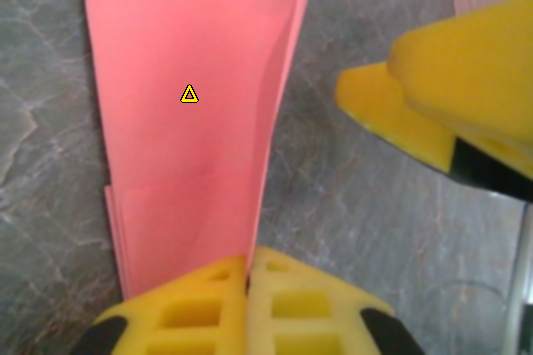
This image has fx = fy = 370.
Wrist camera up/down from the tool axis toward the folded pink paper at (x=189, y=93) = Up.
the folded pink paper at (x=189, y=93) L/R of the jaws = Left.
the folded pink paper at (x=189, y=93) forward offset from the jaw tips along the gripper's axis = 4.5 centimetres.
